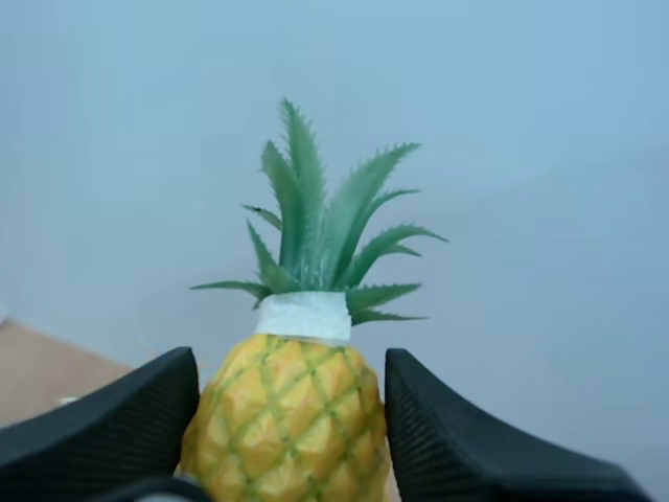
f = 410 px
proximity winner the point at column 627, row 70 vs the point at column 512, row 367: the point at column 627, row 70
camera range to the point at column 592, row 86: 20.4 cm
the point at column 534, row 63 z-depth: 20.5 cm
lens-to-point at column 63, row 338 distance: 46.7 cm
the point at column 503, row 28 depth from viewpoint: 20.1 cm
